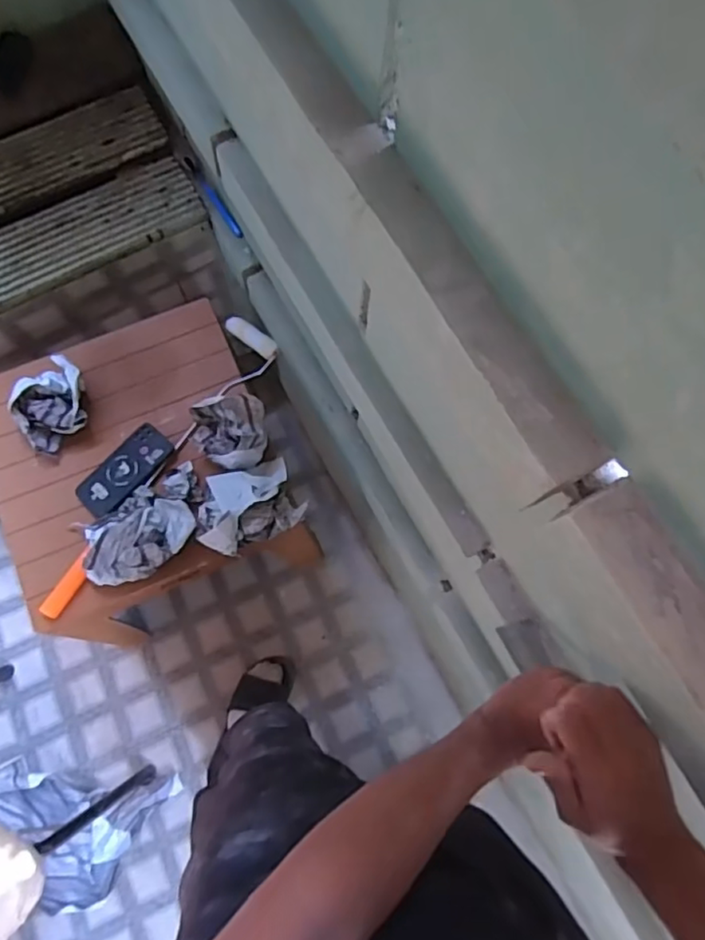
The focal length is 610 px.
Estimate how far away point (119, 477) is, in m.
1.012
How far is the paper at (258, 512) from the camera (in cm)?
96.3
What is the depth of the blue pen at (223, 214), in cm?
105.4
